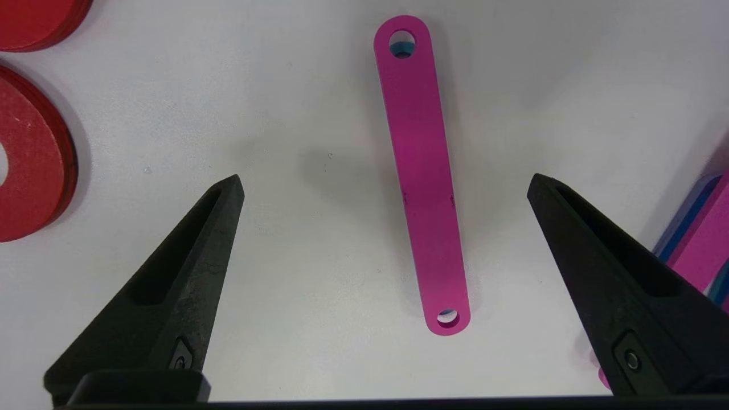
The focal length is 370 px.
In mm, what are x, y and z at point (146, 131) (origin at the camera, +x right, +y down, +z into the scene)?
(-85, -28, 144)

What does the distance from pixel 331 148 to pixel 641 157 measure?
12.8 centimetres

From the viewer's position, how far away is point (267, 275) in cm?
16.4

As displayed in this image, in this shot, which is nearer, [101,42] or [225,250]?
[225,250]

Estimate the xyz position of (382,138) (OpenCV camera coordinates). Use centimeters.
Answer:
(0.9, -2.5, 14.7)

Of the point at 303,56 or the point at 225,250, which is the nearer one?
the point at 225,250

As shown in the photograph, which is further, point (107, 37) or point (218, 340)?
point (218, 340)

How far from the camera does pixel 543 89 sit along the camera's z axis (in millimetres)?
143

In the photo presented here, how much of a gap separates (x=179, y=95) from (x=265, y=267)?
7.8 centimetres

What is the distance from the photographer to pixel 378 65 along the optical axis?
0.426 feet

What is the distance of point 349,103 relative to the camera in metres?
0.143

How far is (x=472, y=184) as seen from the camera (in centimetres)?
15.3

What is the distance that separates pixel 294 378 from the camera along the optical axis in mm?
180

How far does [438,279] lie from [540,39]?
0.102 meters

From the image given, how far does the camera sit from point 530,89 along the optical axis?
5.61 inches

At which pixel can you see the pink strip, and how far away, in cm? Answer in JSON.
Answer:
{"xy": [422, 176], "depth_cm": 14.1}

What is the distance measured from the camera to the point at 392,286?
0.166 meters

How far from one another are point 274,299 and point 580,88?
15.5 cm
